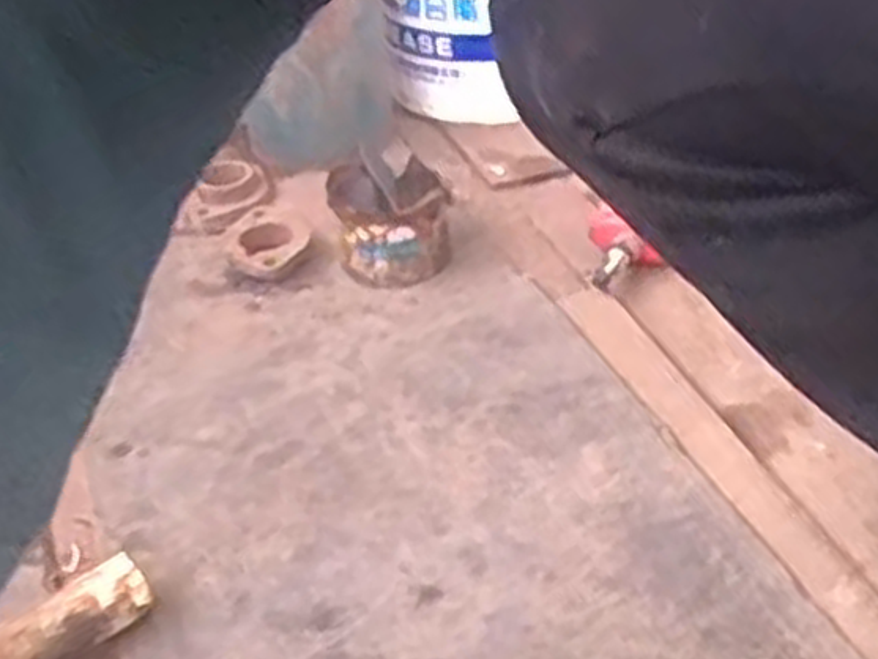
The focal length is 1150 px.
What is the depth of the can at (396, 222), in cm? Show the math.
Opposite edges: (381, 157), (381, 288)
Actual size ≈ 11.7 cm
Apparent size = 288 − 157 = 131 px
Distance from the camera = focal length × actual size ÷ apparent size = 1150 × 11.7 ÷ 131 = 102.7 cm
